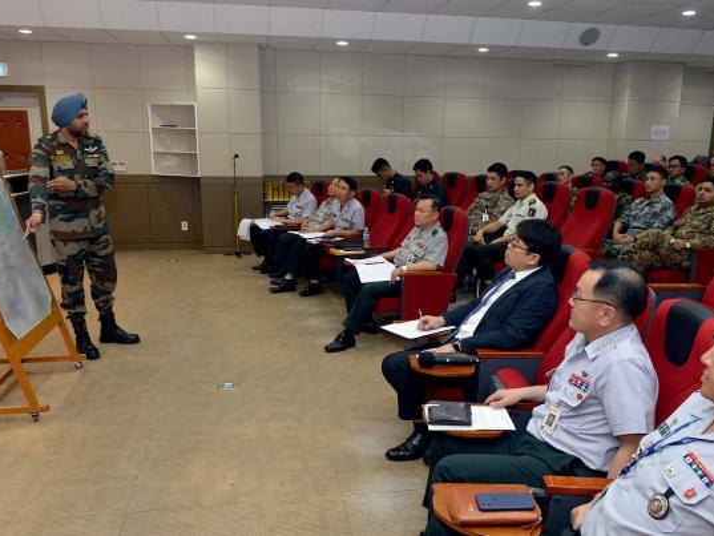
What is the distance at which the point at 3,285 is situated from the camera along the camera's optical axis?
299cm

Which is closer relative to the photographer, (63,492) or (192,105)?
(63,492)

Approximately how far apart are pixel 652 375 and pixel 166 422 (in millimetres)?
2373

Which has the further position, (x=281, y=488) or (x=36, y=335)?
(x=36, y=335)

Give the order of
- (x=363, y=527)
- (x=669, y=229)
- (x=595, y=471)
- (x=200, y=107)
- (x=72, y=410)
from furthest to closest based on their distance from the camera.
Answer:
(x=200, y=107) > (x=669, y=229) > (x=72, y=410) > (x=363, y=527) > (x=595, y=471)

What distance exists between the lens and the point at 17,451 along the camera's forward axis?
107 inches

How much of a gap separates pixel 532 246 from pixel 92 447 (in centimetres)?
230

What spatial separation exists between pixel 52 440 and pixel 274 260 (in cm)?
331

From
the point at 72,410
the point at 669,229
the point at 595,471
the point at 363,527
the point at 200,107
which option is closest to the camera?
the point at 595,471

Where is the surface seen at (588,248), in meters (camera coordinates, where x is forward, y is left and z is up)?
(4.41, -1.83, 0.16)

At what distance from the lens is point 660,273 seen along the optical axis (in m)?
4.13

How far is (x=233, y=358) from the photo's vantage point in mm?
3872

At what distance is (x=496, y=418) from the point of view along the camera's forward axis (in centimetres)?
191

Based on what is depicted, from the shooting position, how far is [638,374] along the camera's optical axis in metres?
1.61

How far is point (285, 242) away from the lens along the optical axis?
19.0ft

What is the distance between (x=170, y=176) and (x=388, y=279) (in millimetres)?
4723

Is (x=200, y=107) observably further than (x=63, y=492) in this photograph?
Yes

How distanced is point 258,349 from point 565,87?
6.65 metres

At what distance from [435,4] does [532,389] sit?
17.5 ft

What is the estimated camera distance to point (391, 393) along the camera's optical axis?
3.33 metres

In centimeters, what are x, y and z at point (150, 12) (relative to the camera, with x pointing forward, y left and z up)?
(621, 226, 280)

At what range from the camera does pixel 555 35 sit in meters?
7.06

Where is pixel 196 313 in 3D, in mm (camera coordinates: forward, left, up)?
(4891, 1393, -392)
